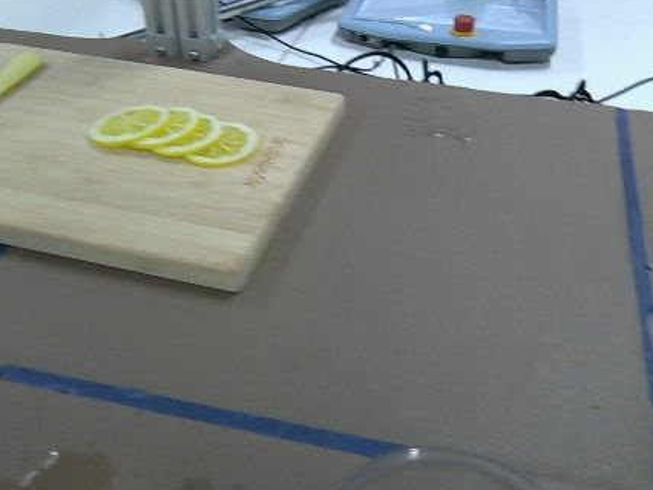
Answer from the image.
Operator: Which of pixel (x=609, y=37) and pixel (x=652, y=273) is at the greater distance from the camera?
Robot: Pixel (x=609, y=37)
